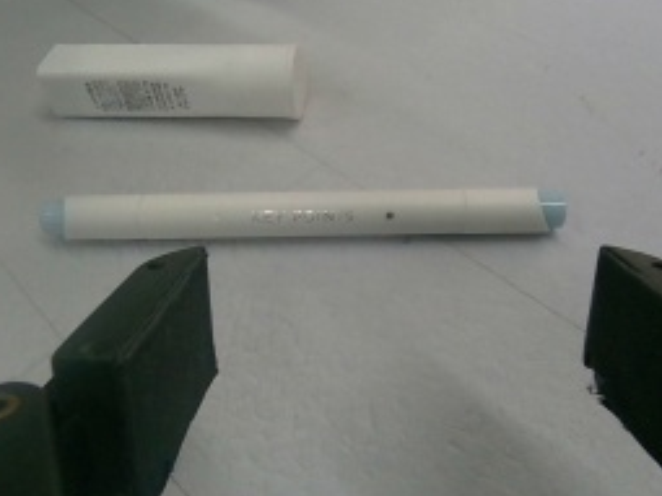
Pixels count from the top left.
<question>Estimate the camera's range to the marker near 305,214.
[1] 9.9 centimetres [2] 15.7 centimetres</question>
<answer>[2] 15.7 centimetres</answer>
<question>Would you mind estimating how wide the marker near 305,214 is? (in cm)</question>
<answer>1.2 centimetres</answer>
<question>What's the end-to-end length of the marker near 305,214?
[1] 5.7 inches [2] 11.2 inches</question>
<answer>[1] 5.7 inches</answer>
